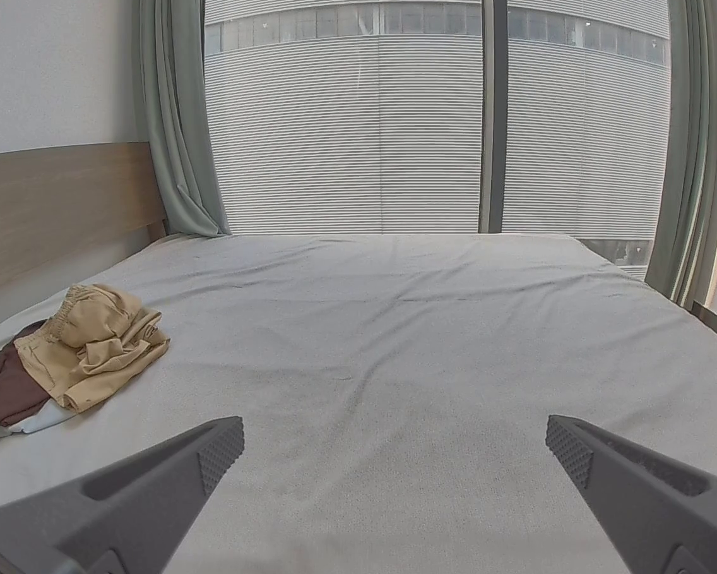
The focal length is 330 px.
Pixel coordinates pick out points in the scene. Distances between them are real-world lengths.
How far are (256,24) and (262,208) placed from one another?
0.911m

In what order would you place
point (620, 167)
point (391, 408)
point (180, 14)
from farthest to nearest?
point (620, 167)
point (180, 14)
point (391, 408)

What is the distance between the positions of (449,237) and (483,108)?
632 millimetres

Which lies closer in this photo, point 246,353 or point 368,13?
point 246,353

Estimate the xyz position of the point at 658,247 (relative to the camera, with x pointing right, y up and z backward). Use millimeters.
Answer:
(1500, 166, -1230)

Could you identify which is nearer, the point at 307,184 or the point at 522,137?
the point at 522,137

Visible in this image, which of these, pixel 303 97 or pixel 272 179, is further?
pixel 272 179

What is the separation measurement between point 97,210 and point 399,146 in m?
1.344

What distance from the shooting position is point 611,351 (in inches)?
20.73

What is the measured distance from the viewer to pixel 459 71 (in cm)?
126.9

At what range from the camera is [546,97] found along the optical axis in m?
1.172

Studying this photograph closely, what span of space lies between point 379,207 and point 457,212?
38.6cm

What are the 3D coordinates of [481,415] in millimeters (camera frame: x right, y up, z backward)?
(173, -188, -439)

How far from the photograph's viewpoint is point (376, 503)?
33.5 cm

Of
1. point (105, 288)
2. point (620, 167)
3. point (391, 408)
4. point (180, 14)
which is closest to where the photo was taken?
point (391, 408)

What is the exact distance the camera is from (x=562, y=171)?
4.223ft

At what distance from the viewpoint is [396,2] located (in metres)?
1.173

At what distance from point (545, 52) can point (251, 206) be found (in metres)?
1.590

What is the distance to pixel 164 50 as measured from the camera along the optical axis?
1143 mm

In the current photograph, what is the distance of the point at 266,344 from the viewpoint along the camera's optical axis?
0.657 meters

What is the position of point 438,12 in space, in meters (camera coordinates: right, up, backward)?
(0.346, 1.260, -1.169)

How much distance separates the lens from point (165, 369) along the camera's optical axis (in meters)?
0.580

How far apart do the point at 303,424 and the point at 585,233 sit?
1.578 meters
